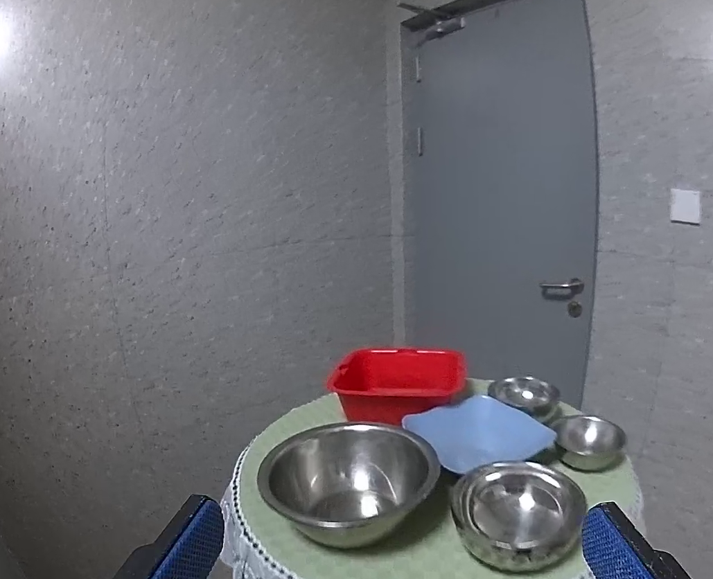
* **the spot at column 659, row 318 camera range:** 0.94 meters
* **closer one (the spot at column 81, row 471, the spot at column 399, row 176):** the spot at column 81, row 471
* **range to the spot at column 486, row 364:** 1.49 meters
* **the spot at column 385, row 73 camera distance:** 1.54 meters
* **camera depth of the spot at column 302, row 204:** 1.44 meters
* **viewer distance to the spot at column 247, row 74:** 1.23 meters
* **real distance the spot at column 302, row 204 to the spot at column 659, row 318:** 1.15 meters
